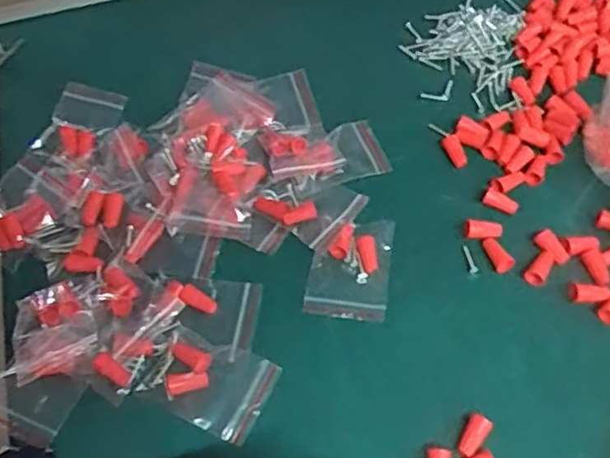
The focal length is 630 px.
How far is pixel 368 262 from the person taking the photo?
1.321ft

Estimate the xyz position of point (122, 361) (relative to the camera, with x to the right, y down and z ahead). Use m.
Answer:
(-0.106, 0.077, 0.369)

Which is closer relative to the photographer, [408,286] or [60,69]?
[408,286]

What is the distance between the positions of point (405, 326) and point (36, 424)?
217 millimetres

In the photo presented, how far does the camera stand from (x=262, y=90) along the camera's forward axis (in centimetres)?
47.9

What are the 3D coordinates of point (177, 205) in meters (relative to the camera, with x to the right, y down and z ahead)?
(-0.084, -0.015, 0.418)

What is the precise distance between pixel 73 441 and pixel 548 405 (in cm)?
26.4

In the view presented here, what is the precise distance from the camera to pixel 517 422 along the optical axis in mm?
343

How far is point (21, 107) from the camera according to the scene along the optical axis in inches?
22.49

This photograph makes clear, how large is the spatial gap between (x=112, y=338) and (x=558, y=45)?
0.40 m

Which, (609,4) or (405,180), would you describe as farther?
(609,4)

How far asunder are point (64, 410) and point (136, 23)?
365 mm

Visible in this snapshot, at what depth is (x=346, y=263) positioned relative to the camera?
40.2 cm

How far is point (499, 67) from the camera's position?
0.49 m

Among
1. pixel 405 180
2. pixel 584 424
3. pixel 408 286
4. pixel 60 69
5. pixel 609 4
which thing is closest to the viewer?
pixel 584 424

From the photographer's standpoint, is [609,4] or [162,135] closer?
[162,135]

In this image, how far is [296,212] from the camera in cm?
42.2

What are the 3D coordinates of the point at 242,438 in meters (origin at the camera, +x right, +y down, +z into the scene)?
(-0.034, 0.116, 0.349)

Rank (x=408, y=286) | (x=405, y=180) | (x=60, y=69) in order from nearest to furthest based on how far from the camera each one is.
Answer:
(x=408, y=286) → (x=405, y=180) → (x=60, y=69)

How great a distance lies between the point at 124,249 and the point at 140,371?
86 mm

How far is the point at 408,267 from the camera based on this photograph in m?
0.40

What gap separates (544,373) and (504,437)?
0.05m

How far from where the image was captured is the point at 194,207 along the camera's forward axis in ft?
1.38
